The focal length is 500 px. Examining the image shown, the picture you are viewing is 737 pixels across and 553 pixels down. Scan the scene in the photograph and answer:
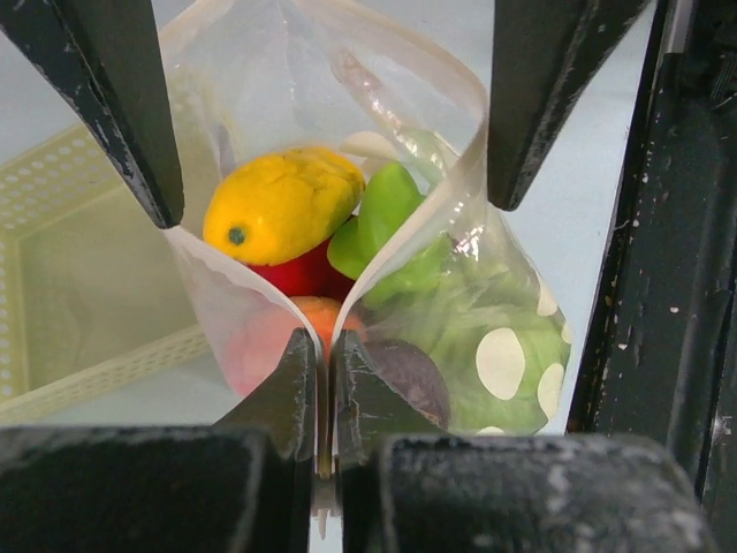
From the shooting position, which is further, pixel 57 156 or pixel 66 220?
pixel 66 220

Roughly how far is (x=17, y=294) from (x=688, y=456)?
566mm

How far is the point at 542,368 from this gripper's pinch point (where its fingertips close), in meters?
0.109

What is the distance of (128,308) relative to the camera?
0.432m

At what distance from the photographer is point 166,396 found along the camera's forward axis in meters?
0.400

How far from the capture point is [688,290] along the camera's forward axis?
32.4 centimetres

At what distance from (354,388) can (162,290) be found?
14.79 inches

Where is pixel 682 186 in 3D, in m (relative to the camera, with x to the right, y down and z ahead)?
(0.208, -0.060, 0.341)

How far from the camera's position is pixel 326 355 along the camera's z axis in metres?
0.124

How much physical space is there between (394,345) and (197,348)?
232mm

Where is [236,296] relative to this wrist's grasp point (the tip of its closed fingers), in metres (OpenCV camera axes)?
(-0.032, -0.013, 0.010)

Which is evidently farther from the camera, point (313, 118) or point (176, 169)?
point (313, 118)

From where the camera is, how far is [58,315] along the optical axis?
450mm

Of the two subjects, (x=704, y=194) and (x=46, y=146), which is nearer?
(x=704, y=194)

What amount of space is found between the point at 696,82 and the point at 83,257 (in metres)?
0.526

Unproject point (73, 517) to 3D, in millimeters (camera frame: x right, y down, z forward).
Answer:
(-18, 15, 29)

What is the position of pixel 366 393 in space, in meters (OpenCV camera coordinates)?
(-0.001, 0.022, 0.095)

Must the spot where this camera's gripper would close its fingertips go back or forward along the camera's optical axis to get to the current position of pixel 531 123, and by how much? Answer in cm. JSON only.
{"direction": "back", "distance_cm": 3.5}

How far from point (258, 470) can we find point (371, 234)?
0.168m

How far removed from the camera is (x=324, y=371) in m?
0.114

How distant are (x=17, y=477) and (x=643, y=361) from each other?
1.152ft

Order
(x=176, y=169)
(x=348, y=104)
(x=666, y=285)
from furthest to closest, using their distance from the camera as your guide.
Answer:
(x=666, y=285)
(x=348, y=104)
(x=176, y=169)

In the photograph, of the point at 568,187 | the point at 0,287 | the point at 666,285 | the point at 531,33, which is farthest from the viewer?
the point at 0,287

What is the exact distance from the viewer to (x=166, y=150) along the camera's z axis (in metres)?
0.126

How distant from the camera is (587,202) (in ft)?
1.171

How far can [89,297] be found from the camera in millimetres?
446

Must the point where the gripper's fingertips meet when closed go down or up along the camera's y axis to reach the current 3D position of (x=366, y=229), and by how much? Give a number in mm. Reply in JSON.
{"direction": "up", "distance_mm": 38}
